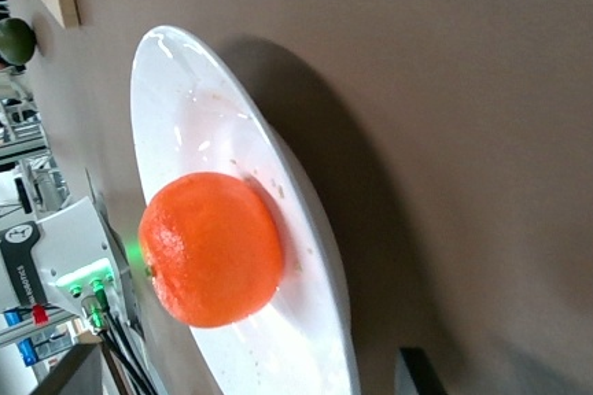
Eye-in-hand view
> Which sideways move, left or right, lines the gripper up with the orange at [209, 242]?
Left.
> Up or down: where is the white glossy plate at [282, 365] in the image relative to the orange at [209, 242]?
Down.
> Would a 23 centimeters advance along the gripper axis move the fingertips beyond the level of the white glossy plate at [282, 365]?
Yep.
